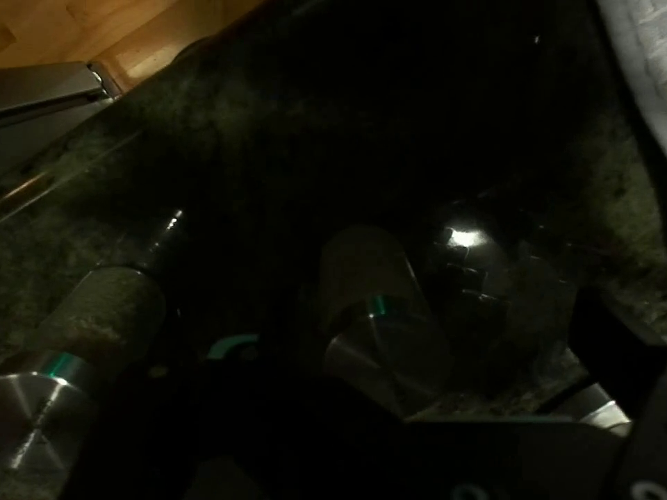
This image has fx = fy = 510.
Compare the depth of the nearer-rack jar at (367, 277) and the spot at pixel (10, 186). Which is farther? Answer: The spot at pixel (10, 186) is farther.
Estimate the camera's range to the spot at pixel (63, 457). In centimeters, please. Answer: Around 17.5 centimeters.
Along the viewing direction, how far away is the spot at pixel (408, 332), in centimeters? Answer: The camera is 16.6 centimeters from the spot at pixel (408, 332).
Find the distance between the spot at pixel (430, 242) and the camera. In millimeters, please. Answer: 254 millimeters or so.
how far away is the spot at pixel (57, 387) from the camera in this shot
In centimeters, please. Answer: That's 17.0 centimeters.
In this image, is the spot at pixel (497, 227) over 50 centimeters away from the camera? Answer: no
